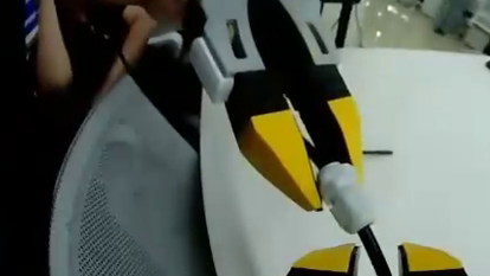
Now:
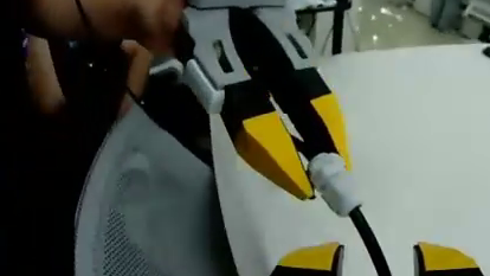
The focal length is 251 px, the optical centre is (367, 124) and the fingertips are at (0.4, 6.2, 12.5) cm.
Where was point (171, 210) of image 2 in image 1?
[151, 190]
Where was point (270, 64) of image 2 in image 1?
[287, 55]
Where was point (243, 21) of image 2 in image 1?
[263, 3]
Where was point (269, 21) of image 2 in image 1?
[291, 7]
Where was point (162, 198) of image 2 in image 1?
[145, 174]
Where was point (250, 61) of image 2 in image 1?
[266, 48]
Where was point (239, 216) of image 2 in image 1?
[221, 205]
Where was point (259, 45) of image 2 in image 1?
[278, 32]
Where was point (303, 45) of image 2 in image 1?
[324, 38]
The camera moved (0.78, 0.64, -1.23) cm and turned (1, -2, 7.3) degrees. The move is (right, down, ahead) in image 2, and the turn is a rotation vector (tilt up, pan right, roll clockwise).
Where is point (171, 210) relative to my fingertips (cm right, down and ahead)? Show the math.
Same point in image 1: (151, 190)
Lens distortion: too large to triangulate
Depth by eye ≈ 22.0 cm
Right of the camera ≈ -23.7 cm
Down from the camera ≈ 10.3 cm
Offset = (right, down, depth) − fingertips = (-23.7, 10.3, 22.0) − (0.4, 6.2, 12.5) = (-24.1, 4.1, 9.5) cm
If I closed now, would that point be between the fingertips? no
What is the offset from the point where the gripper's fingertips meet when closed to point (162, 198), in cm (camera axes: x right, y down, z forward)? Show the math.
Same point in image 1: (145, 174)
Lens distortion: too large to triangulate
Depth by eye ≈ 21.5 cm
Right of the camera ≈ -24.4 cm
Down from the camera ≈ 8.8 cm
Offset = (right, down, depth) − fingertips = (-24.4, 8.8, 21.5) − (0.4, 6.2, 12.5) = (-24.8, 2.6, 9.0) cm
If I closed now, would that point be between the fingertips? no
